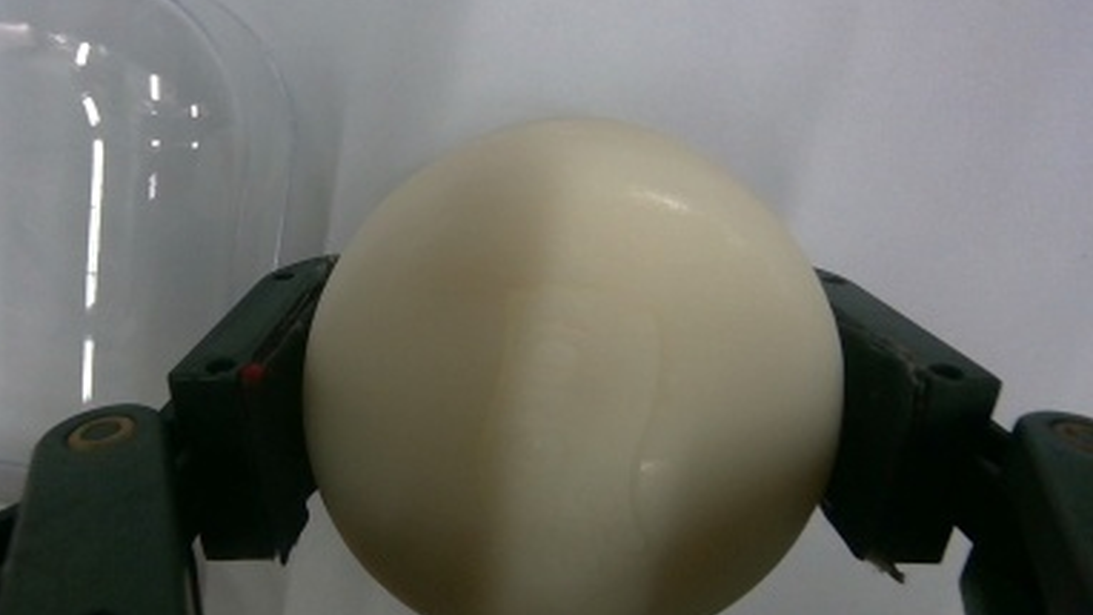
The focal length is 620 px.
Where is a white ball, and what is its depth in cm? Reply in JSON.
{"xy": [573, 404], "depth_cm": 6.9}
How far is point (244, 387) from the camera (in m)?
0.067
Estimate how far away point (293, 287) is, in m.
0.086
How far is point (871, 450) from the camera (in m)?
0.072
